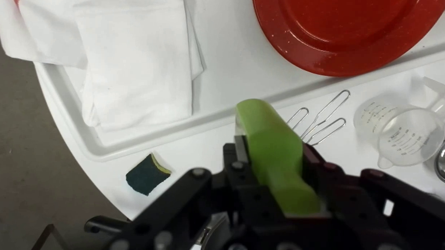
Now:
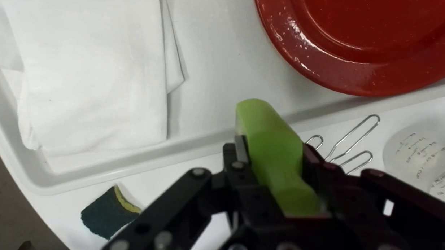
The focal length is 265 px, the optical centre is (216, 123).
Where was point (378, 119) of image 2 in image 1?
[348, 93]
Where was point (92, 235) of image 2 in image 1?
[135, 193]
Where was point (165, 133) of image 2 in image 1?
[190, 110]
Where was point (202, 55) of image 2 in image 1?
[216, 50]
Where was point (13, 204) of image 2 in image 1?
[37, 190]
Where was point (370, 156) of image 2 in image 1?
[344, 122]
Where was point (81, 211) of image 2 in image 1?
[126, 174]
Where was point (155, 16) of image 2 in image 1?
[182, 23]
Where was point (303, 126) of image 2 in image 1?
[293, 100]
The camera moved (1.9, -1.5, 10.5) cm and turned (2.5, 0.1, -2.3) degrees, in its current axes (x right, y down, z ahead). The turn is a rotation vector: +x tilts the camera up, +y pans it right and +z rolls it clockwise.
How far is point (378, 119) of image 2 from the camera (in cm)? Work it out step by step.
Same point in image 1: (348, 93)
Lens distortion: small
With the camera's turn undone = (348, 93) rotated by (-2.5, -0.1, 2.3) degrees = (348, 110)
Parallax in x = 348 - 378 = -30 px
Pixels from centre = 348 - 216 = 132 px
Depth = (focal length · move right - pixels from centre · move ahead) / parallax = (265 · 1.9 - 132 · 10.5) / (-30) = (503.5 - 1386) / (-30) = -882.5 / (-30) = 29.4 cm
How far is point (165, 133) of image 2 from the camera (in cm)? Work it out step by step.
Same point in image 1: (190, 110)
Lens distortion: small
With the camera's turn undone = (190, 110) rotated by (-2.5, -0.1, 2.3) degrees = (190, 121)
Parallax in x = 190 - 165 = 25 px
Pixels from centre = 190 - 216 = -26 px
Depth = (focal length · move right - pixels from centre · move ahead) / parallax = (265 · 1.9 - (-26) · 10.5) / 25 = (503.5 - (-273)) / 25 = 776.5 / 25 = 31.1 cm
